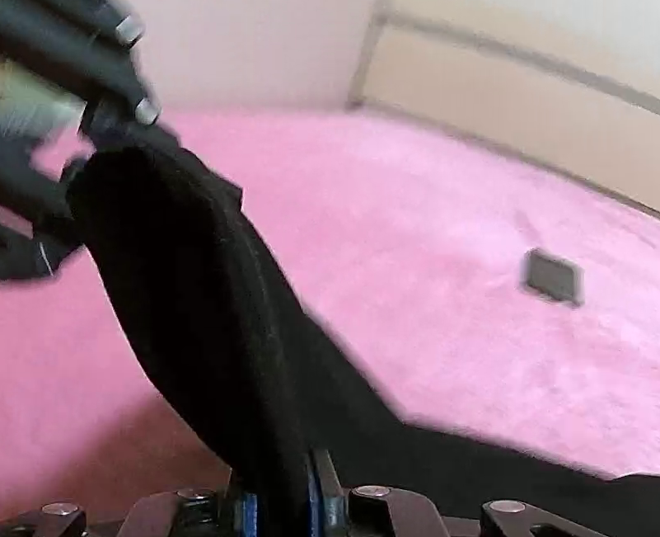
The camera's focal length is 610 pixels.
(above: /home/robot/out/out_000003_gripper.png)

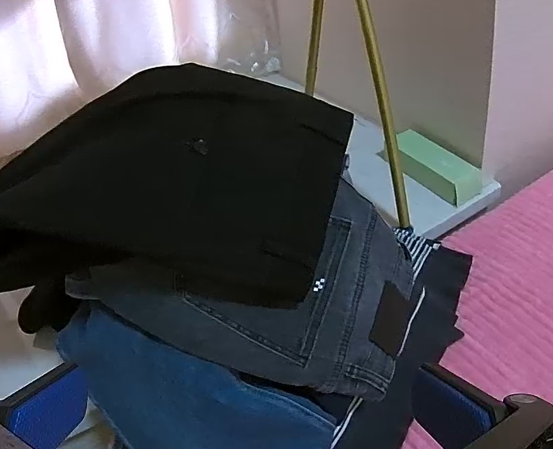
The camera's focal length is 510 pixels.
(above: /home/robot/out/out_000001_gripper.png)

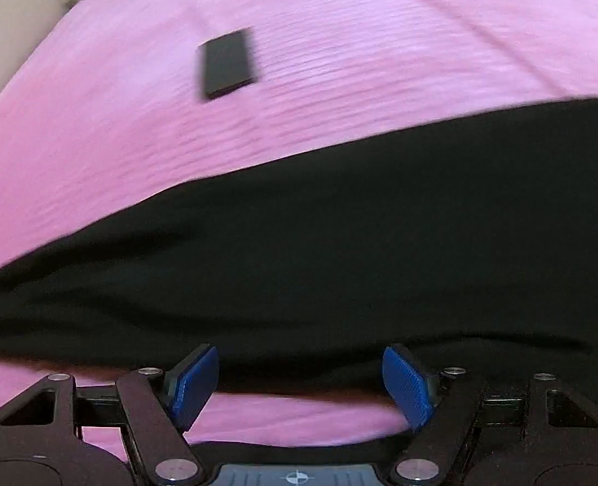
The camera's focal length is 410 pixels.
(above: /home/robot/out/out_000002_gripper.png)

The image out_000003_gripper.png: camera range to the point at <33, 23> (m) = 0.13
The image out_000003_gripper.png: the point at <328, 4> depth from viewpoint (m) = 1.61
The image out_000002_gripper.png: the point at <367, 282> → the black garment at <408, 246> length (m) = 0.03
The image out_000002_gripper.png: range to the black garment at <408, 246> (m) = 0.24
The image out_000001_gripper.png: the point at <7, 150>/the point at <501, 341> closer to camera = point at <501, 341>
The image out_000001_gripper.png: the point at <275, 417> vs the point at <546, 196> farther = point at <546, 196>
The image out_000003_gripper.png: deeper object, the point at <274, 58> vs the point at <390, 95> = point at <390, 95>
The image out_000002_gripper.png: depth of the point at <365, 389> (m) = 0.20
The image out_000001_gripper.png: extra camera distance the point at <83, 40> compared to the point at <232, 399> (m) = 0.44
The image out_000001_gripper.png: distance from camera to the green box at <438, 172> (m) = 0.89
